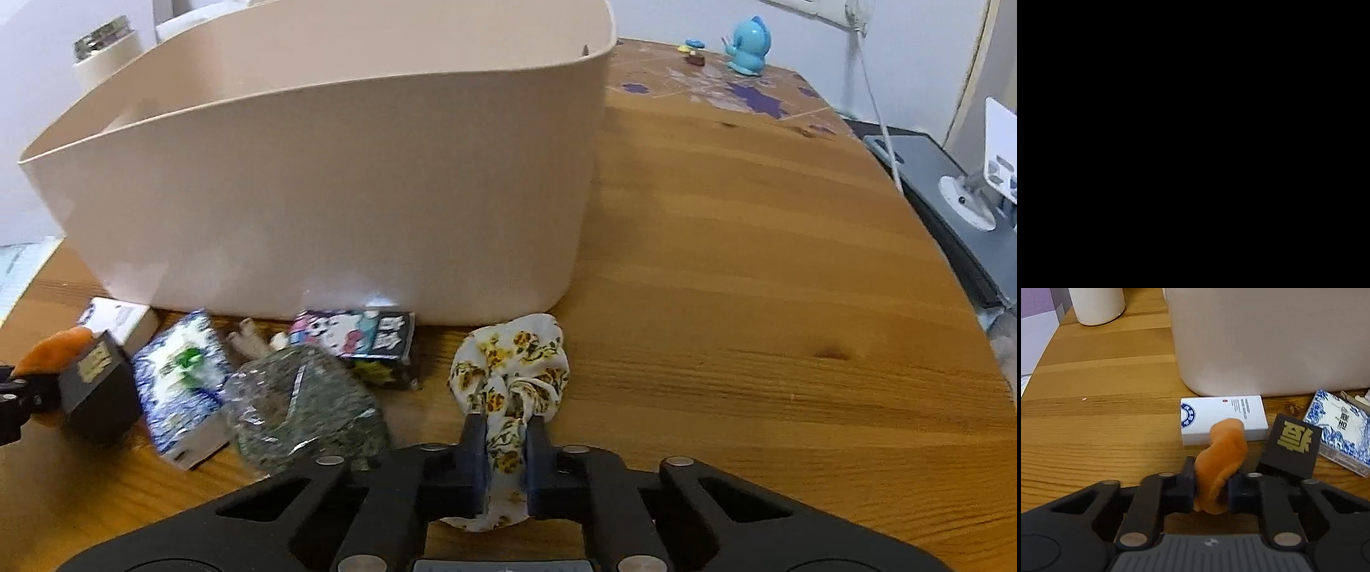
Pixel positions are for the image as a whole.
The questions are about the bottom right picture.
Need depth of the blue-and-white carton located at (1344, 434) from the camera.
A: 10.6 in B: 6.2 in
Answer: B
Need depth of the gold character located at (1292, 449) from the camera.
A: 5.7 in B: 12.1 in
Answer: A
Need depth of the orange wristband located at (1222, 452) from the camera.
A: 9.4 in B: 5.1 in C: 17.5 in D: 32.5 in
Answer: B
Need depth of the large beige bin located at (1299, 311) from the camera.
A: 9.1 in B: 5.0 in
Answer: B
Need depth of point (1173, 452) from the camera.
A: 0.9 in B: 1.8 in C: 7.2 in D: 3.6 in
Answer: C
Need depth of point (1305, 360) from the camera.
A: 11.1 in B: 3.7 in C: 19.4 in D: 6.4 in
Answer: D
